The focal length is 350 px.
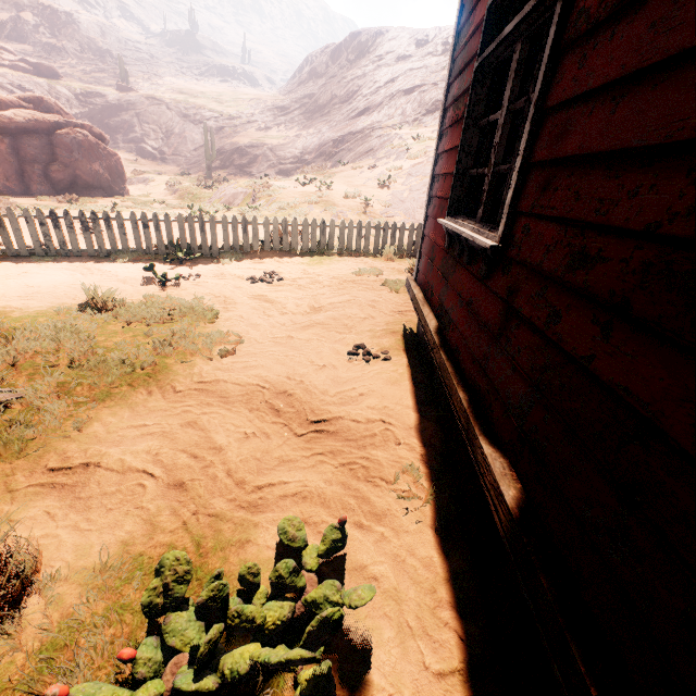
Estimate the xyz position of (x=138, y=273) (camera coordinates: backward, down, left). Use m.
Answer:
(-7.23, -1.55, 4.35)

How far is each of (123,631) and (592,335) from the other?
2439mm

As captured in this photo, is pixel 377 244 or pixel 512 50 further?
pixel 377 244

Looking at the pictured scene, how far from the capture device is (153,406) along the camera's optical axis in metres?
3.28

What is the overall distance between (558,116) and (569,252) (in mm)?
654

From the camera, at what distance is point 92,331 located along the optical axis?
446cm

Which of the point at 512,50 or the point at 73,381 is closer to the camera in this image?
the point at 512,50

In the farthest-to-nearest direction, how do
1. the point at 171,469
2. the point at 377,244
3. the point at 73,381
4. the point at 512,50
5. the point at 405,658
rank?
the point at 377,244
the point at 73,381
the point at 171,469
the point at 512,50
the point at 405,658

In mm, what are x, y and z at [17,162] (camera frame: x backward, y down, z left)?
(-18500, -9857, 17546)

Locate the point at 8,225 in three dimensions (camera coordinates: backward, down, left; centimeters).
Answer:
(-1035, -364, 1011)

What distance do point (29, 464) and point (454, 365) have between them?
10.4 ft

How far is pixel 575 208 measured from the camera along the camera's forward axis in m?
1.27

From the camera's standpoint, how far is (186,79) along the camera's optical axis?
6316cm

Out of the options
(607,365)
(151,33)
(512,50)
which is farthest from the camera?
(151,33)

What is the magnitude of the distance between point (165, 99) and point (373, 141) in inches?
1431

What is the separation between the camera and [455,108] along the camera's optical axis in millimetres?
3336

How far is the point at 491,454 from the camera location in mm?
1628

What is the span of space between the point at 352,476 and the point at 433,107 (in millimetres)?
38601

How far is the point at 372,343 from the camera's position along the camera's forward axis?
4551 millimetres

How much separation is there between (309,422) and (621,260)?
2688 millimetres

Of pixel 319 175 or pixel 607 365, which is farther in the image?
pixel 319 175

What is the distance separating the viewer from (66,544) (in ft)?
6.70

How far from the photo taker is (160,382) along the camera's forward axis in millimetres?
3646
